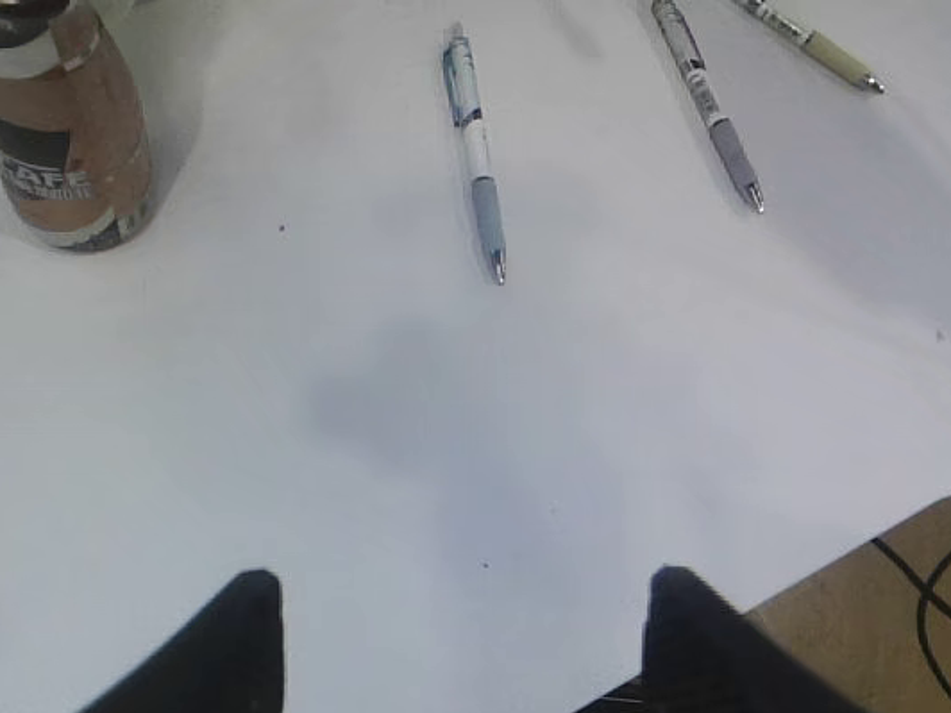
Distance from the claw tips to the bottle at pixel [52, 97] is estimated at 0.256 m.
